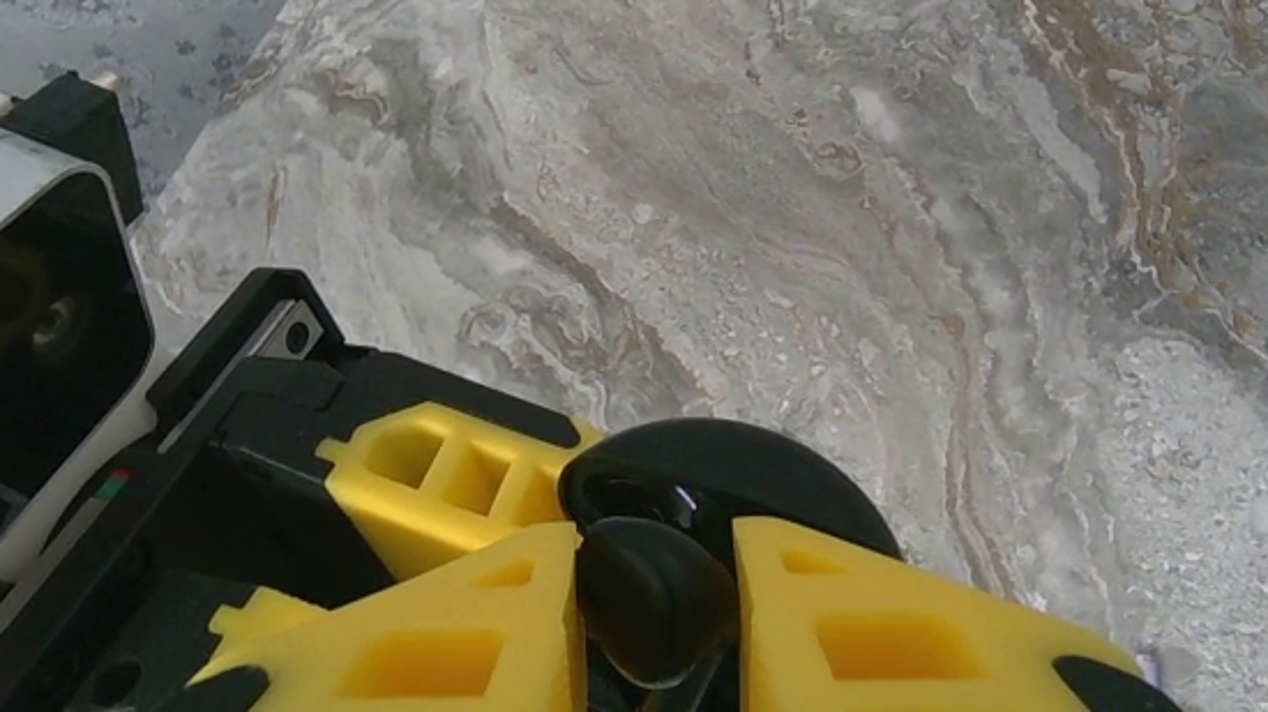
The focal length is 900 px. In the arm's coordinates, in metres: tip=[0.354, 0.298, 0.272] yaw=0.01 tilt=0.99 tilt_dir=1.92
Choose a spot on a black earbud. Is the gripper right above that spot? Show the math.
Black earbud: at (648, 593)
Going straight down, the gripper lands at: (658, 565)
Offset right in the image: about 0.003 m
Offset up in the image: about -0.004 m
Image right, in the arm's axes = (cos(yaw), sin(yaw)) = (cos(0.01), sin(0.01)) = (1.000, 0.010)
Image up, in the arm's axes = (-sin(yaw), cos(yaw)) = (-0.010, 1.000)
Move = offset right * image right + offset up * image up = 0.003 * (1.000, 0.010) + (-0.004) * (-0.010, 1.000) = (0.003, -0.004) m
Target = tip + move = (0.354, 0.298) + (0.003, -0.004) = (0.357, 0.294) m
Distance to move = sqrt(0.003^2 + (-0.004)^2) = 0.005 m
Lined up (within 0.02 m)? 0.005 < 0.02, so yes
